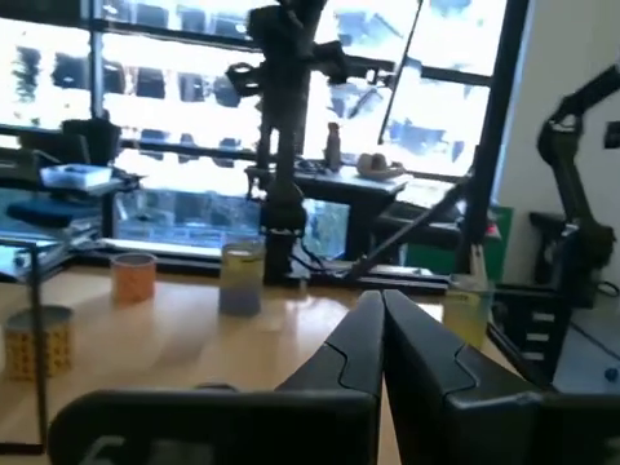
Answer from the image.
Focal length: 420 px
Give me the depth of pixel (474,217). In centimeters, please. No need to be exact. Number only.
78
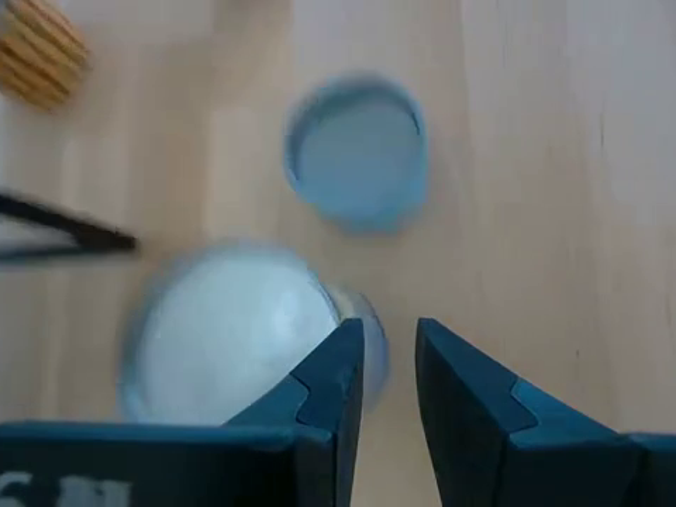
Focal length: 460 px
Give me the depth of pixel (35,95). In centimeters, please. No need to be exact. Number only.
27
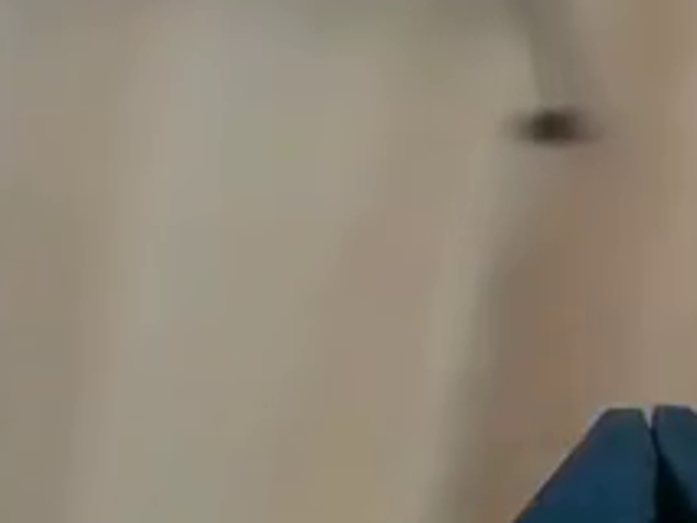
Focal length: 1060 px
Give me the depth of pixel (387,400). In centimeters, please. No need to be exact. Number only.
26
